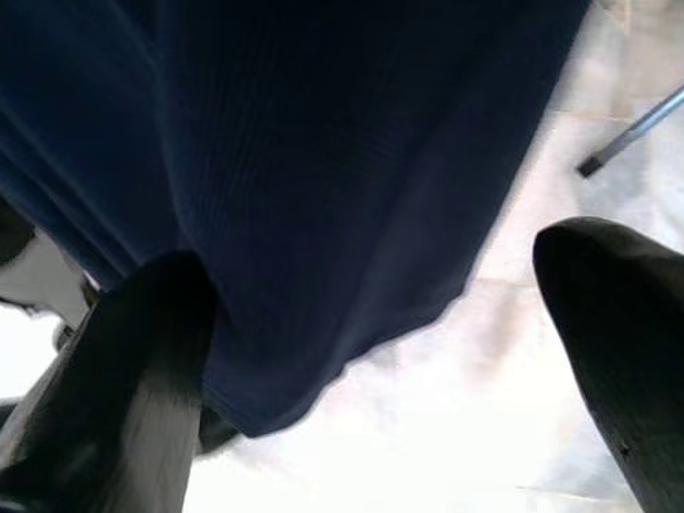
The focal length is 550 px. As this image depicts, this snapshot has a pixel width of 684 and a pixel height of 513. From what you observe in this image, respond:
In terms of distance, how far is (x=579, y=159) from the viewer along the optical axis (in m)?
0.834

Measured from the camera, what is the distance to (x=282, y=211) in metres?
0.075

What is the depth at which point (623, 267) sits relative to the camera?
3.06 inches

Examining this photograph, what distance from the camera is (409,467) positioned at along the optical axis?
741 mm

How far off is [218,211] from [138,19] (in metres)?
0.026

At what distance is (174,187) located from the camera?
3.04 inches

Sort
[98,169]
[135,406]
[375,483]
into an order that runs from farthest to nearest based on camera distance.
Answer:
[375,483] → [98,169] → [135,406]

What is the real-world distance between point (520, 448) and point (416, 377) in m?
0.167

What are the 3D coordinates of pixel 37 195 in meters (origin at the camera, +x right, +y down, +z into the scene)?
(-0.070, -0.014, 0.121)

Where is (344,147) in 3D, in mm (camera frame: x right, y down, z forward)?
(0, -14, 70)

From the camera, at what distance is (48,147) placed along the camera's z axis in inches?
4.24

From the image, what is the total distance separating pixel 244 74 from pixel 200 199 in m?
0.020

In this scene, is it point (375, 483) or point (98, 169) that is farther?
point (375, 483)

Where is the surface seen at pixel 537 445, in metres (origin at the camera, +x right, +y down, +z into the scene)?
(0.265, 0.257, 0.753)

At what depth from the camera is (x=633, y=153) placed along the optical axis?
2.762 ft

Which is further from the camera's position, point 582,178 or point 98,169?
point 582,178

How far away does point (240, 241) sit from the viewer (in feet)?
0.258

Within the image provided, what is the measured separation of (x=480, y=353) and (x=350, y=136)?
74.4cm

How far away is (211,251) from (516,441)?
762 mm

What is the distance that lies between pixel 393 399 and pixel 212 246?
0.711m

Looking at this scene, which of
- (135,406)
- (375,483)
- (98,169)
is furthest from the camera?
(375,483)

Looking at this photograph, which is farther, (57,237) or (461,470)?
(461,470)

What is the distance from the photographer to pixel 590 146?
839 mm
